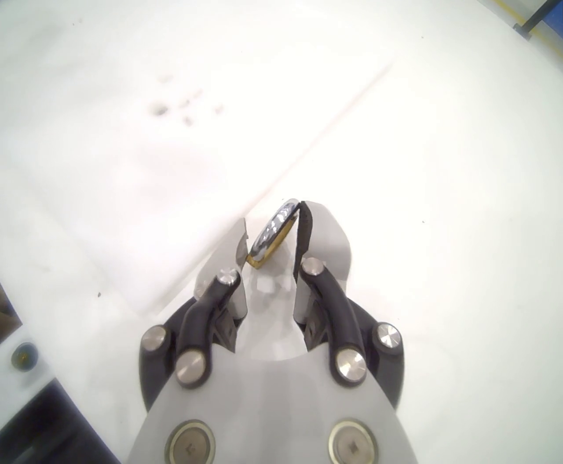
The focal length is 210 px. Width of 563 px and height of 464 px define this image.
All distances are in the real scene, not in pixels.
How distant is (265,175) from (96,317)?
156mm

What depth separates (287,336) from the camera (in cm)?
14.1

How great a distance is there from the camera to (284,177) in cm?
16.6

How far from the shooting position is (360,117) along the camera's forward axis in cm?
18.1

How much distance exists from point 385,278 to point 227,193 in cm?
13.3

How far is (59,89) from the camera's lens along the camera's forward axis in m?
0.174

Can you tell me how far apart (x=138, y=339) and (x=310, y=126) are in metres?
0.204

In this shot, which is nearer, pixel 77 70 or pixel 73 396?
pixel 73 396

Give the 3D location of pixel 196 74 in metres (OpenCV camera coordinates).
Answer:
(-0.070, -0.133, 0.183)

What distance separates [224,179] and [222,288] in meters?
0.106

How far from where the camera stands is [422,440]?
12.7 centimetres

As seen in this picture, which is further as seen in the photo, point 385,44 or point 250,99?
point 385,44

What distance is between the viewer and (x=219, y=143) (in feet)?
0.554

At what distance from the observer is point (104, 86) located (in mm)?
176

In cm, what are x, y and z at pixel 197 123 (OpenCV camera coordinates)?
(-6.4, -8.2, 17.2)

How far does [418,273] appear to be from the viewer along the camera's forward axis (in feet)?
0.503

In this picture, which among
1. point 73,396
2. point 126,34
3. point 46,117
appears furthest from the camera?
point 126,34

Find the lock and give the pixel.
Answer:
(269, 241)
